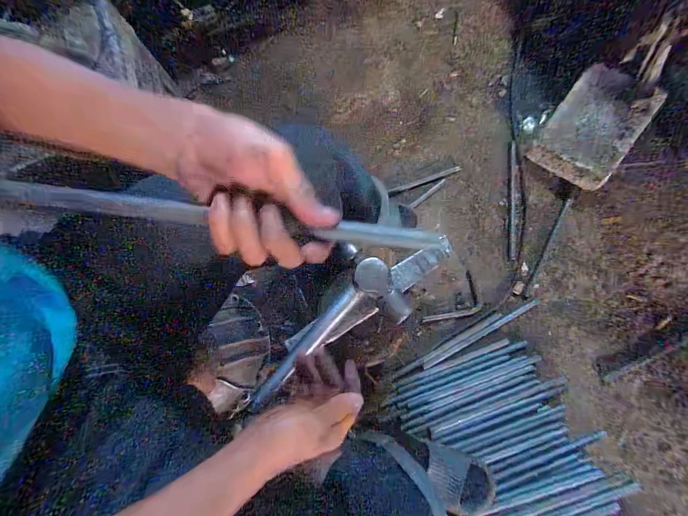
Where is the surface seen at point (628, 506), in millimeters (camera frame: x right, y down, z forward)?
(590, 516, 648)

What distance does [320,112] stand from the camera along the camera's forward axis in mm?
922

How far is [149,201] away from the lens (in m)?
0.237

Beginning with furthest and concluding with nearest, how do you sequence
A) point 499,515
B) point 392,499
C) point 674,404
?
point 674,404
point 499,515
point 392,499

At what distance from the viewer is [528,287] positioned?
809 mm

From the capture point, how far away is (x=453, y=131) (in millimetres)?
919

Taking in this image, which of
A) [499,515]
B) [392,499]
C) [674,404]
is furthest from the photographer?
[674,404]

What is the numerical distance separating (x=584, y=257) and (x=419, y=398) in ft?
1.876

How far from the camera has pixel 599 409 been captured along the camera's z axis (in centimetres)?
73.4

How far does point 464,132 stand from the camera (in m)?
0.917

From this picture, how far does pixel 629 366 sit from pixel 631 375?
23mm

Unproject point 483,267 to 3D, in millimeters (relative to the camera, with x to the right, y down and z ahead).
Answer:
(377, 25, 841)

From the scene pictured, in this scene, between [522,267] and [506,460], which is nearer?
[506,460]

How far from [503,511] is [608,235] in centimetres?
71.5

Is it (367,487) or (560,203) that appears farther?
(560,203)

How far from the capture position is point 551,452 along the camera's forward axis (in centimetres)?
67.2

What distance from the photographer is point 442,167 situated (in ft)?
2.975

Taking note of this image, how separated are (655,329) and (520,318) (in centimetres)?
34.1

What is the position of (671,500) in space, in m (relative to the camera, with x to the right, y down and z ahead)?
(0.728, 0.539, 0.692)

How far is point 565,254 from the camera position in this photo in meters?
0.825

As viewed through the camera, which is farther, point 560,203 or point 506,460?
point 560,203

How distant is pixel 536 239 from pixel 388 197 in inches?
16.27

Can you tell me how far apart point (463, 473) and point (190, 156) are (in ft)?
2.528
